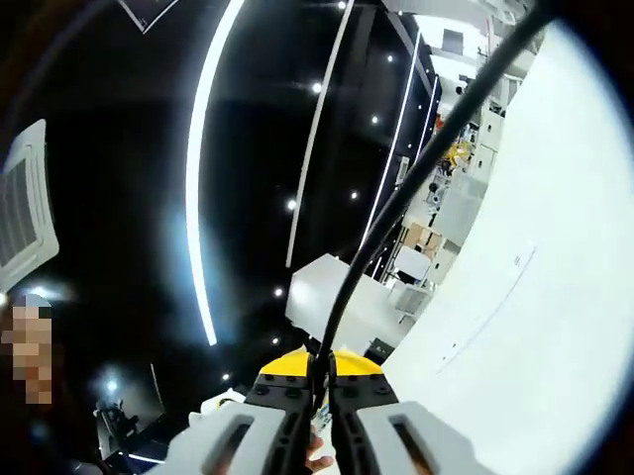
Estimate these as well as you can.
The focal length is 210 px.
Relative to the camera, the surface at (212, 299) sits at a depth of 2.73 metres.
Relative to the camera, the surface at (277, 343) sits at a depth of 4.27 metres.
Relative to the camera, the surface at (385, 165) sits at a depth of 4.72 metres.
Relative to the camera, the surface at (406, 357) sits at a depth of 0.67 metres.
